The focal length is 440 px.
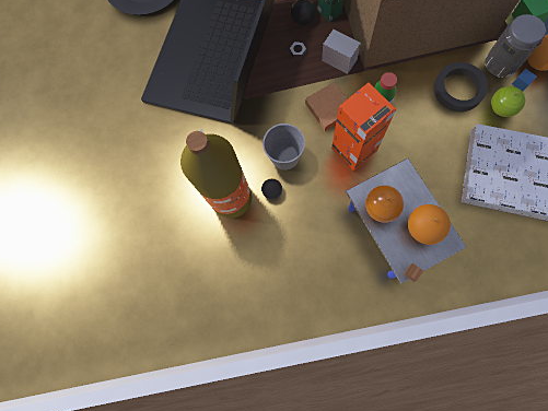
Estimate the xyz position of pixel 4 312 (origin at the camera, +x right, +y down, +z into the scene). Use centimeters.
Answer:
(-53.4, 21.1, 88.7)

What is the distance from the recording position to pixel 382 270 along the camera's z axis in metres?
0.860

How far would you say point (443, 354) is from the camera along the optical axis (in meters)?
1.513

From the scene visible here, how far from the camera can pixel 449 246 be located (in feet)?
2.524

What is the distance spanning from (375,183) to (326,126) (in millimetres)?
185

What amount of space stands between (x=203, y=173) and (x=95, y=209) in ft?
1.263

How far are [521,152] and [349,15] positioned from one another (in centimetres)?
47.5

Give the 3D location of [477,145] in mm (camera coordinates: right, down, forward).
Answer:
(413, -122, 879)

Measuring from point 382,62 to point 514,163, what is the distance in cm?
34.9

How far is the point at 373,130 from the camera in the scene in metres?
0.736

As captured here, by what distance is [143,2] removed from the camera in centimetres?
104.2

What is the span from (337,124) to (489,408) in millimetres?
1213

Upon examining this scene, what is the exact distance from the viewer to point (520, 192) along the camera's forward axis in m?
0.850

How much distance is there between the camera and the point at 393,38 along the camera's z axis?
879 millimetres

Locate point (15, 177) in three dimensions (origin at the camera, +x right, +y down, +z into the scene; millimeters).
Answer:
(-560, -61, 956)

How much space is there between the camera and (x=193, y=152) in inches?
24.48

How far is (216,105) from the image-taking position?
0.953 metres
